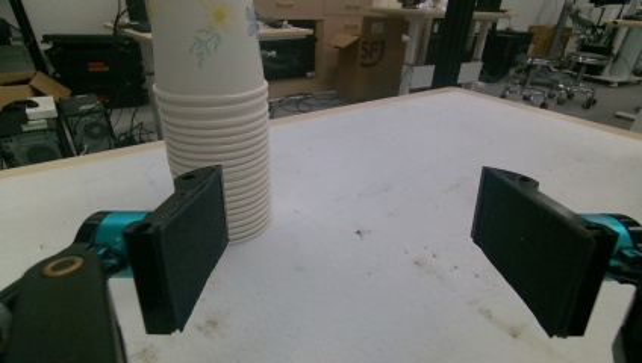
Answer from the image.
Straight-line distance, the spot at (432, 188) to the spot at (191, 159) in centimetres? Answer: 23 centimeters
Straight-line distance, the spot at (20, 159) to the spot at (352, 88) in centimetres? Answer: 213 centimeters
Straight-line distance, the spot at (88, 142) to the spot at (327, 147) in centimetres? Answer: 141 centimeters
Report the depth value at the spot at (352, 88). Measure in centimetres. Answer: 267 centimeters
Between the spot at (191, 159) and the spot at (20, 159), which is at greater depth? Answer: the spot at (20, 159)
Depth comparison between the spot at (88, 142) and the spot at (327, 147): which is farther? Answer: the spot at (88, 142)
